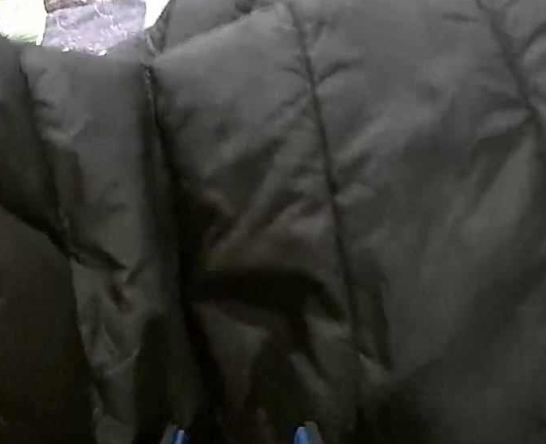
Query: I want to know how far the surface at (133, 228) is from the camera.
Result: 0.14 m.
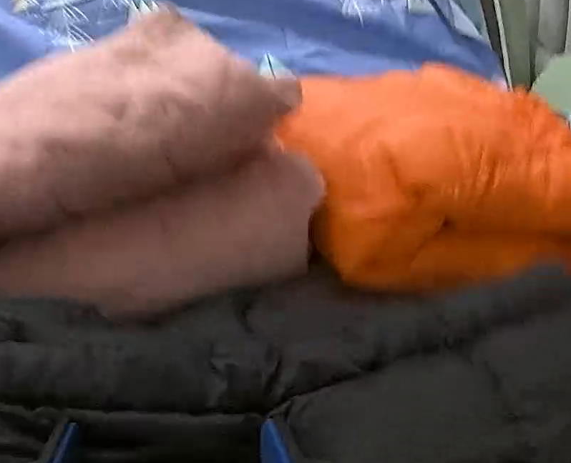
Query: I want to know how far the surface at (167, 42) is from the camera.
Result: 0.20 m.
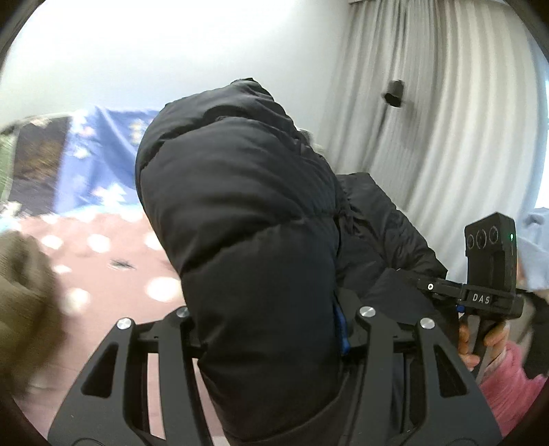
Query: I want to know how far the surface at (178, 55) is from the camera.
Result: 0.86 m.
